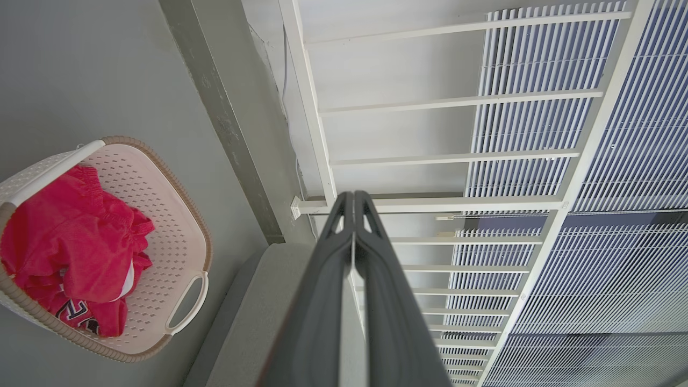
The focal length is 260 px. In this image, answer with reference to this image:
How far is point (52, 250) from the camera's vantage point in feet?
0.919

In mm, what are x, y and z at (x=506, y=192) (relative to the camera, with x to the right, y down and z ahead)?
(596, 26, 944)

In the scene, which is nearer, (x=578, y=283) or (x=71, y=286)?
(x=71, y=286)

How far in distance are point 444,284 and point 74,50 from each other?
1.490 m

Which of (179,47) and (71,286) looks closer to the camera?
(71,286)

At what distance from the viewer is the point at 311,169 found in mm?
1165

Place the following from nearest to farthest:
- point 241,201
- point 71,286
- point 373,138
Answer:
point 71,286, point 241,201, point 373,138

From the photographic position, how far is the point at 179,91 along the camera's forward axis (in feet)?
1.946

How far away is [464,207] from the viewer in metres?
0.942

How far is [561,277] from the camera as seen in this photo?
1.191 metres

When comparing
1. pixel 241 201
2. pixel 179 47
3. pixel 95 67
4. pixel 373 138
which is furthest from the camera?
pixel 373 138

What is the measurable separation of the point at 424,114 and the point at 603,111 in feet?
1.696

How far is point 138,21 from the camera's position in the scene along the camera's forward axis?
0.490 meters

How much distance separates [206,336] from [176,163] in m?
0.425

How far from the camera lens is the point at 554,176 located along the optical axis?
34.77 inches

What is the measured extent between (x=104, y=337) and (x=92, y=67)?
41.9cm

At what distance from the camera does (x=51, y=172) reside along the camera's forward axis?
0.235 m

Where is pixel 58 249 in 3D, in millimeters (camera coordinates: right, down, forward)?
(-328, 74, 286)

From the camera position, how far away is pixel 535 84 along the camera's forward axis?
0.730 m

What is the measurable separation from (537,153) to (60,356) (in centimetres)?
114.5

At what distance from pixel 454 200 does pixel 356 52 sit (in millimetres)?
627

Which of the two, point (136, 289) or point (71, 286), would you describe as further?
point (136, 289)

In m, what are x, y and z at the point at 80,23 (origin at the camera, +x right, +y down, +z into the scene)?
(-0.416, -0.257, 0.390)
